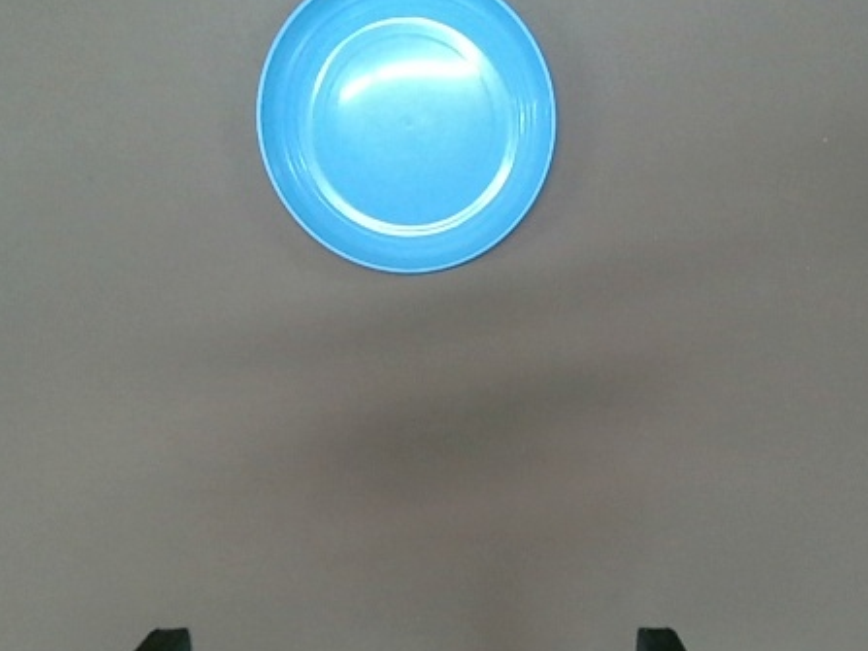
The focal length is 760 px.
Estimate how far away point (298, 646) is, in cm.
64.1
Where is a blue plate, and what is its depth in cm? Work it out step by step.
Pixel: (408, 117)
Edge pixels: (259, 117), (554, 117)
Size in the image = 554 - 259 = 295 px
True size ≈ 19.6 cm
Depth = focal length × true size / size in the image = 760 × 19.6 / 295 = 50.5 cm
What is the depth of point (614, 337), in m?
0.568
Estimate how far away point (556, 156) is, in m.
0.530
